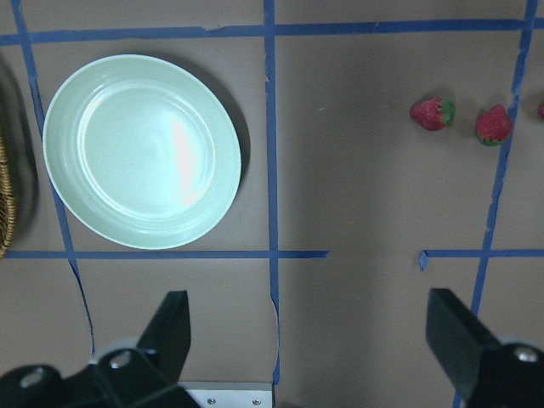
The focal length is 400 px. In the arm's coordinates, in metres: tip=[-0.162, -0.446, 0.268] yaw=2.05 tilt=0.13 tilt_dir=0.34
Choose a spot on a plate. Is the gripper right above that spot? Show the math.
Plate: pixel (142, 148)
Spot straight below the gripper: (299, 154)
Gap right in the image ≈ -0.163 m
Gap up in the image ≈ 0.010 m
Image right, in the arm's axes = (cos(yaw), sin(yaw)) = (cos(2.05), sin(2.05)) = (-0.461, 0.887)
Image up, in the arm's axes = (-sin(yaw), cos(yaw)) = (-0.887, -0.461)
Move = gap right × image right + gap up × image up = -0.163 × (-0.461, 0.887) + 0.010 × (-0.887, -0.461) = (0.066, -0.149) m
New position = tip + move = (-0.162, -0.446) + (0.066, -0.149) = (-0.096, -0.595) m
Distance to move = √(0.066² + (-0.149)²) = 0.163 m
Lined up (within 0.02 m)? 0.163 ≥ 0.02, so no
